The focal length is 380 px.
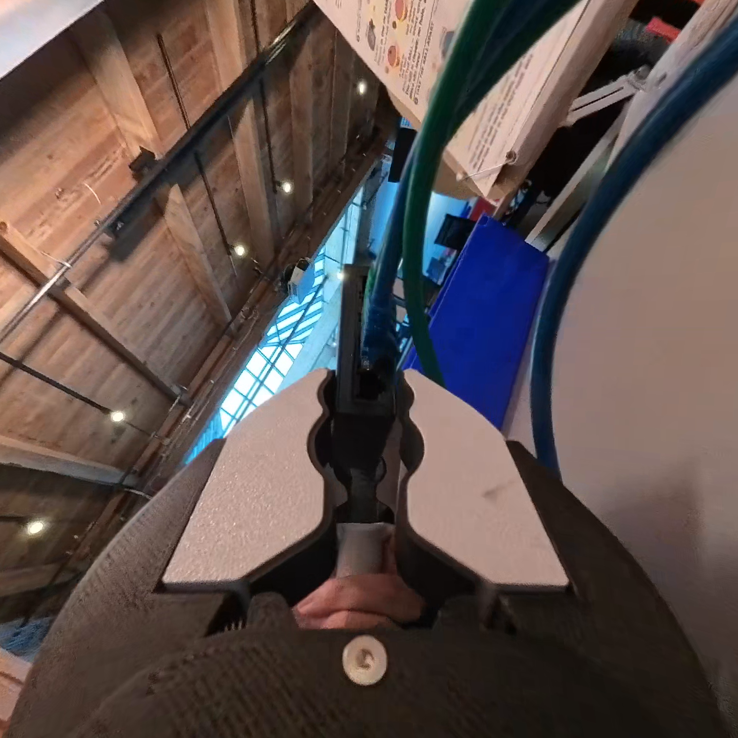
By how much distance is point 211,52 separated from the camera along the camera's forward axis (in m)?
3.531

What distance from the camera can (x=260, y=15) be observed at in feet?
12.838

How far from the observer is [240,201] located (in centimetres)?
487.7

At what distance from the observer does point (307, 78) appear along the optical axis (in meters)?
4.817

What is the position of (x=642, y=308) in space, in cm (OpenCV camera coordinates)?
(16.4, -3.4, 23.2)

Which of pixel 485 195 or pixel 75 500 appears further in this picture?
pixel 75 500

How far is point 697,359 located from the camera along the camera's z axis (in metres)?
0.168

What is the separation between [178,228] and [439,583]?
4.471 metres

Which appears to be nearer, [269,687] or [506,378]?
[269,687]

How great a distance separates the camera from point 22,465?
301.5 centimetres

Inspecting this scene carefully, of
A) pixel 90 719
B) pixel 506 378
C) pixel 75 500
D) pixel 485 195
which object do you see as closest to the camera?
pixel 90 719

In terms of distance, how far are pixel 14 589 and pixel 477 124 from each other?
5.361m

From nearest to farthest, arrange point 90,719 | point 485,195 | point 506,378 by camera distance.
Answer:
point 90,719, point 506,378, point 485,195

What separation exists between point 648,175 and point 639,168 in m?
0.338

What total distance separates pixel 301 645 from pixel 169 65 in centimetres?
425.1

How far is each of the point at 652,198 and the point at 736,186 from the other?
0.097 meters

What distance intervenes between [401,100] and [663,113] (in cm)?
50.2

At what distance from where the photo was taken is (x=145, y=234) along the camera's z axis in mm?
3670

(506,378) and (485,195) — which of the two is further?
(485,195)

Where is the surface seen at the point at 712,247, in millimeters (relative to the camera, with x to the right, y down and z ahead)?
(175, -60, 200)

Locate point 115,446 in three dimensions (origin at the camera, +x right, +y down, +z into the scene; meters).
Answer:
(-3.103, 0.988, 4.521)

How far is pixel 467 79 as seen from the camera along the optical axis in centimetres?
7.9

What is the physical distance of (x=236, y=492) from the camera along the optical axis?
7.7 cm
